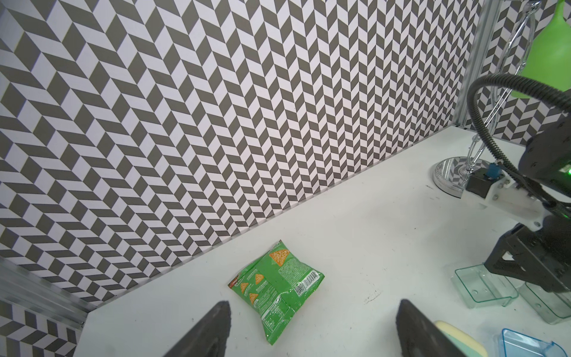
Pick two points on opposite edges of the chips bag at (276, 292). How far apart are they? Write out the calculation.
Actual span ≈ 12.9 cm
Edge pixels: (245, 267), (297, 309)
Span in the image = √((297 − 245)² + (309 − 267)²) = 67 px
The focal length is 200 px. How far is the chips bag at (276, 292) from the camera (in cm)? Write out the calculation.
Distance from the camera = focal length × actual span / span in the image = 200 × 12.9 / 67 = 38.5 cm
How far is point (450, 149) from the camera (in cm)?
62.2
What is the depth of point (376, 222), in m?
0.461
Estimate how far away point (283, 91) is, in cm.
42.4
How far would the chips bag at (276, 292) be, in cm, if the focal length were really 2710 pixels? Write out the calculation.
Distance from the camera = focal length × actual span / span in the image = 2710 × 12.9 / 67 = 521.8 cm
